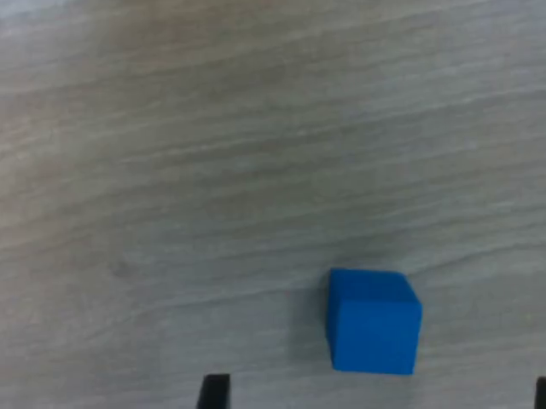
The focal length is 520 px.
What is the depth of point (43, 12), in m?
0.162
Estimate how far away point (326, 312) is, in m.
0.190
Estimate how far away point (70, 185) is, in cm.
17.6
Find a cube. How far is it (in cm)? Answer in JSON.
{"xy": [374, 306], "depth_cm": 16.0}
